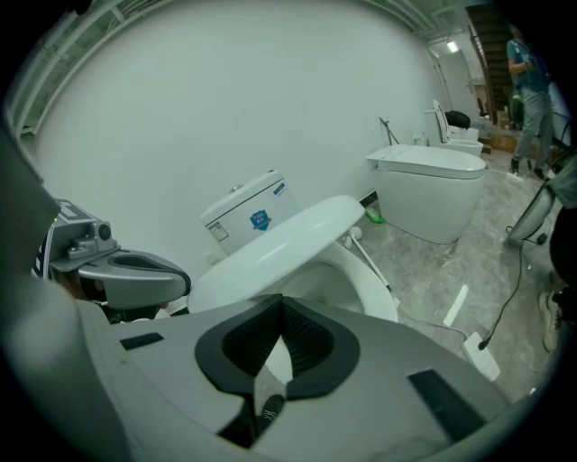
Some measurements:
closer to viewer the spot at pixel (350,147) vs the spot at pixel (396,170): the spot at pixel (396,170)
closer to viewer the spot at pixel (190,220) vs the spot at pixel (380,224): the spot at pixel (190,220)
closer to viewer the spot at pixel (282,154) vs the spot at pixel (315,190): the spot at pixel (282,154)
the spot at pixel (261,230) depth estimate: 49 cm
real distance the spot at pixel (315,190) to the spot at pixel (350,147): 48 cm
